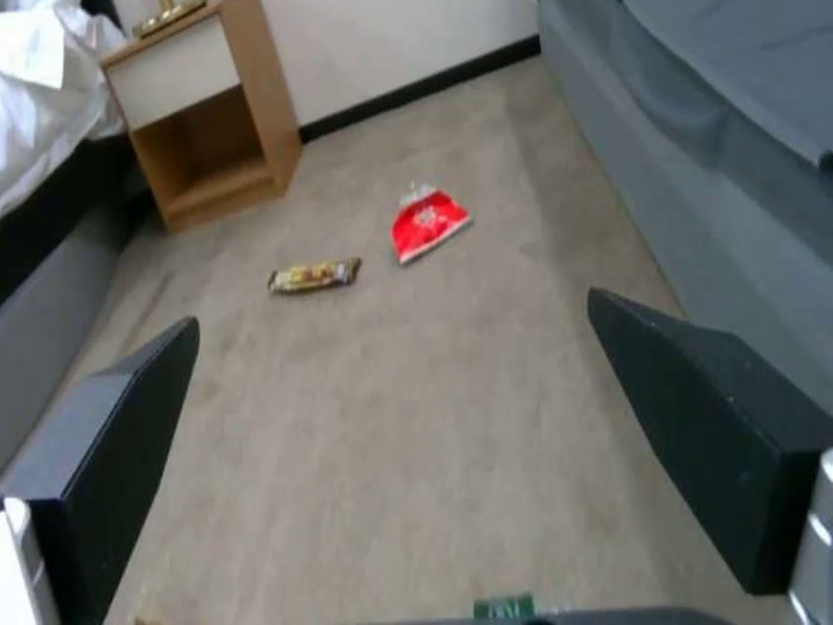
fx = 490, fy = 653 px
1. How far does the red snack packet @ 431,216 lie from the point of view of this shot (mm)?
approximately 995 millimeters
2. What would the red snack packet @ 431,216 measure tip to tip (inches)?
approximately 5.6 inches
